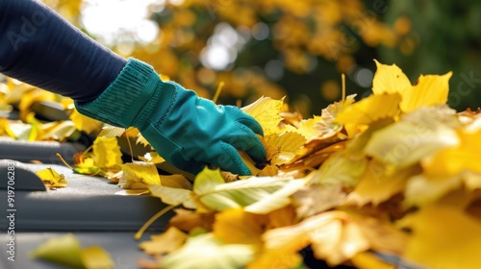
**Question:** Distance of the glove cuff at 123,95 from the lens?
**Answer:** It's 1001 mm away.

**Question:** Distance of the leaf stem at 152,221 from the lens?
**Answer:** Roughly 850 mm from the viewpoint.

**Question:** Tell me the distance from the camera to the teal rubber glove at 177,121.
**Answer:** It's about 1013 mm away.

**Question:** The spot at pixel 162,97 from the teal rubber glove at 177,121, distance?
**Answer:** Roughly 35 mm.

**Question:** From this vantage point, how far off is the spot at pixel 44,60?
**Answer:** The depth is 977 mm.

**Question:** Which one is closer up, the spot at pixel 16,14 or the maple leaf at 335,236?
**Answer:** It's the maple leaf at 335,236.

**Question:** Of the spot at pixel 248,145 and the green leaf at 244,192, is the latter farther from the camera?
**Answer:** no

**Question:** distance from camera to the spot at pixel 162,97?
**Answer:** It's roughly 1024 mm from the lens.

